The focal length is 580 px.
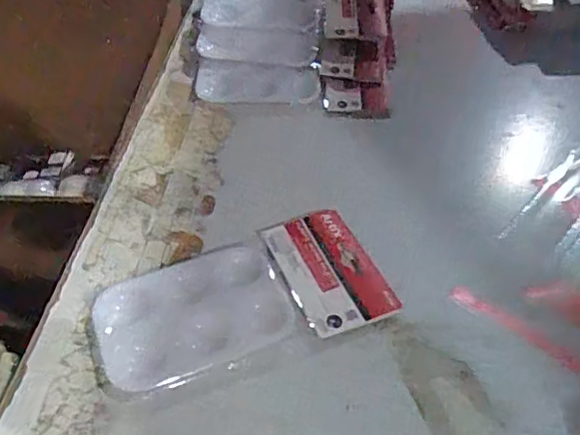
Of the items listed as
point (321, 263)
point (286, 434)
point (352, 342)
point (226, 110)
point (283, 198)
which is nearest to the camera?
point (286, 434)

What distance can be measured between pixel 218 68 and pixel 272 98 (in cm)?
7.1

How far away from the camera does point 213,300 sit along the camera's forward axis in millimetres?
393

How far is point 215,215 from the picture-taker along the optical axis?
46.5cm

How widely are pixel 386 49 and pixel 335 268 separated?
0.280 metres

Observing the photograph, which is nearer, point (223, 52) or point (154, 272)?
point (154, 272)

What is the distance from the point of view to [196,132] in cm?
54.2

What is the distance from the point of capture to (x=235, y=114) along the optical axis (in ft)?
1.828

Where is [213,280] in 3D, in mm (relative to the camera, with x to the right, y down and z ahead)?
(-54, 45, 405)

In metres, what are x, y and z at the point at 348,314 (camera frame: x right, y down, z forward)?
(0.040, 0.066, 0.389)

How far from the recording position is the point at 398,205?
51.2cm

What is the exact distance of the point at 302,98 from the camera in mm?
571

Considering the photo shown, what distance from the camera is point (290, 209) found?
18.58 inches

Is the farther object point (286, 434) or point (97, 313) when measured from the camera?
point (97, 313)

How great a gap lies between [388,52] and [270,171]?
0.194 m

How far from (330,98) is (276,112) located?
59mm

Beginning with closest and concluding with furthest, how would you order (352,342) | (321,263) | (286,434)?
1. (286,434)
2. (352,342)
3. (321,263)

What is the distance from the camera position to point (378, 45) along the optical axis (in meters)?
0.586

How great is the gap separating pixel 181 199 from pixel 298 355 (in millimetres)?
177

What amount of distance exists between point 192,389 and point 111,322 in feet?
0.237

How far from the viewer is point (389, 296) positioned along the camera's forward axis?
39.9 cm

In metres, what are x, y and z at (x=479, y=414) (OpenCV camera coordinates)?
(0.114, 0.119, 0.349)
